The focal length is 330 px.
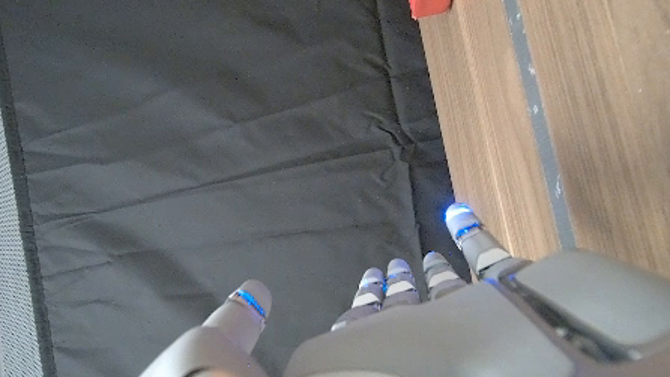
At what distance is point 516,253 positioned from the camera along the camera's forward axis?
29.7 centimetres

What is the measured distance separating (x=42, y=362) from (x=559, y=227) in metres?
0.92

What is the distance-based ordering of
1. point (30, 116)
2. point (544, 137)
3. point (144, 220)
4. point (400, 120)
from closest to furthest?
1. point (544, 137)
2. point (400, 120)
3. point (144, 220)
4. point (30, 116)

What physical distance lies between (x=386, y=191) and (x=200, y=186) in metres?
0.34

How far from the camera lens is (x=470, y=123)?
0.37 meters

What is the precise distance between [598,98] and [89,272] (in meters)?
0.80

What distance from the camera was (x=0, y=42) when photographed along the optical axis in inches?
27.82

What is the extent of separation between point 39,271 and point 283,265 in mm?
526

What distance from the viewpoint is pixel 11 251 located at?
128.5 centimetres

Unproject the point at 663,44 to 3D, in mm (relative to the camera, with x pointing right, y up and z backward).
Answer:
(122, 49, -135)

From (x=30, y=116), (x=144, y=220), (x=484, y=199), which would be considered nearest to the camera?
(x=484, y=199)

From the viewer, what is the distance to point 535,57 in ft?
0.73

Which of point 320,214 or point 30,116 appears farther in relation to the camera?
point 30,116

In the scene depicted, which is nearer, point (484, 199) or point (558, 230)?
point (558, 230)

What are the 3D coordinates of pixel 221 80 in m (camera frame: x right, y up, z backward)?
(-0.205, 0.176, -0.616)

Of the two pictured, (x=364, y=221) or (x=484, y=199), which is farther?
(x=364, y=221)

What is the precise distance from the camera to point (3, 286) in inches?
48.15

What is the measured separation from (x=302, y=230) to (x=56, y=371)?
1.940 feet

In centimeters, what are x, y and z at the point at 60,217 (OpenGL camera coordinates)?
(-55.7, -5.4, -65.6)

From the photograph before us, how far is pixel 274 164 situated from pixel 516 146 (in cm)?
40.7

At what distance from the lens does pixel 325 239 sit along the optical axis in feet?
1.86

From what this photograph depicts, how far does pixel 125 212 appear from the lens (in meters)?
0.63

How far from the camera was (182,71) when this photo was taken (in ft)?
2.07
